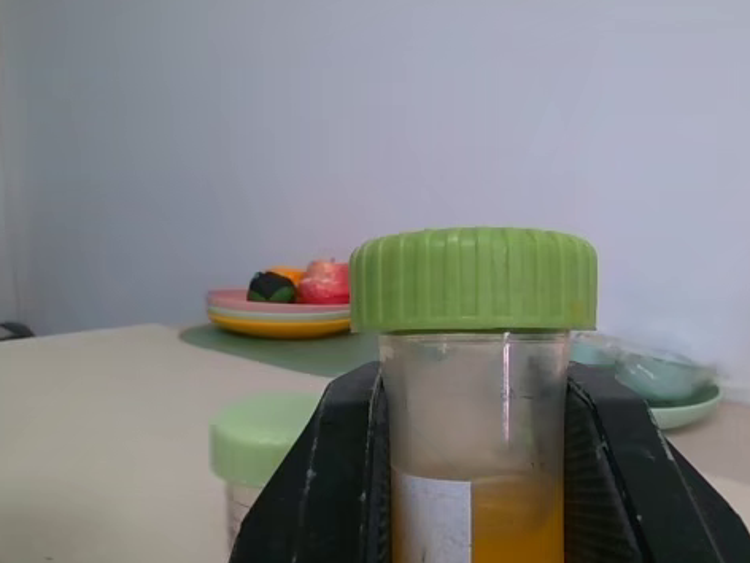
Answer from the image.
The real-world width of the green cap at (x=483, y=277) is close to 12mm.
The estimated length of the green cap at (x=483, y=277) is 33mm.
